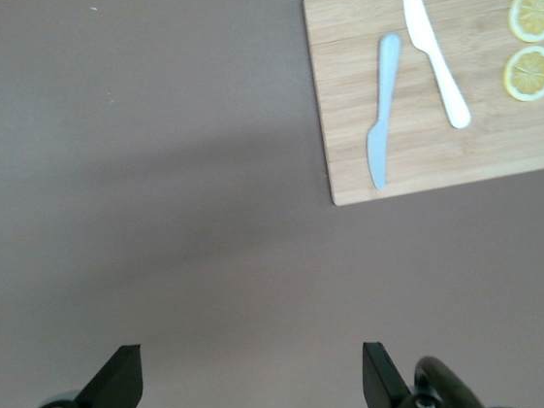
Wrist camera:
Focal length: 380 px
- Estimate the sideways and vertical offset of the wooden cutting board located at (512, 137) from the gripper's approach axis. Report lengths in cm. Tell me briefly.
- It's 29.5 centimetres right and 11.6 centimetres up.
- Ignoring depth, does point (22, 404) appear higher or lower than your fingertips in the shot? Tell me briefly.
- Point (22, 404) is lower in the shot.
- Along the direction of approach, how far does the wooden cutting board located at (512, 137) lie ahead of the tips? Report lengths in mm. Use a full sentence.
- Along the gripper's pointing direction, the wooden cutting board located at (512, 137) lies ahead of the fingertips by 293 millimetres.
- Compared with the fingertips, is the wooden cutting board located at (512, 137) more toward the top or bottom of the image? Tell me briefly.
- The wooden cutting board located at (512, 137) is nearer the top of the image than the fingertips.
